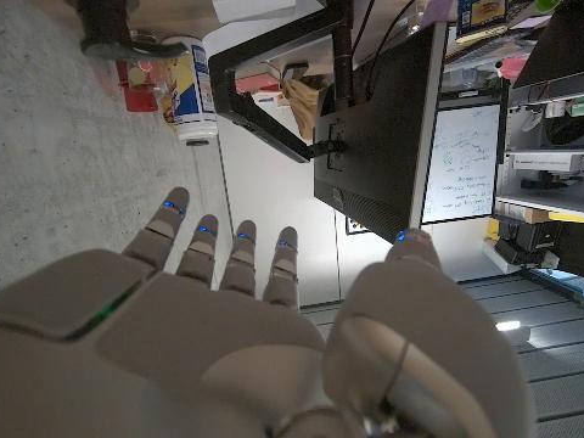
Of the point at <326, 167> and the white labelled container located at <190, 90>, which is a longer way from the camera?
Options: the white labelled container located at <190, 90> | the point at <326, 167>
the point at <326, 167>
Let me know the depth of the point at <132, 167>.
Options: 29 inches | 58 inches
29 inches
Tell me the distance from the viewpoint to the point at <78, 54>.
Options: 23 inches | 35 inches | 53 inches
23 inches
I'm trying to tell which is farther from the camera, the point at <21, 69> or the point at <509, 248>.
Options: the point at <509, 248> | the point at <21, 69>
the point at <509, 248>
